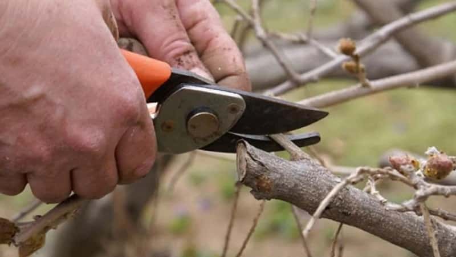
Query: From the camera, how far is the pivot bolt @ (x=203, y=124)? Measure in centimetres. A rough figure will do. Reply in plain English.
Result: The depth is 64 centimeters.
Query: What depth does the camera see the metal blade @ (x=271, y=114) at? Measure in centimetres. A rough figure will do. Reply in plain English.
Result: Somewhere near 64 centimeters.
Query: Say whether the thin twig @ (x=51, y=219) is located less than 100 centimeters from the camera that shot this. Return a boolean.
Result: True
Query: Checking: how far is the metal blade @ (x=271, y=114) from the surface at (x=388, y=208)? Measure in centimetres. A rough figure will do. Reply in plain English.
Result: About 10 centimeters, straight-line.
Query: quick q: the surface at (x=28, y=51) under 100 centimeters from the cam? Return a boolean.
Result: True
Query: I'd like the distance from the camera to the pruning shears @ (x=215, y=111). Measure in centimetres. A rough figure will do. Reply in plain English.
Result: Its depth is about 64 centimeters.
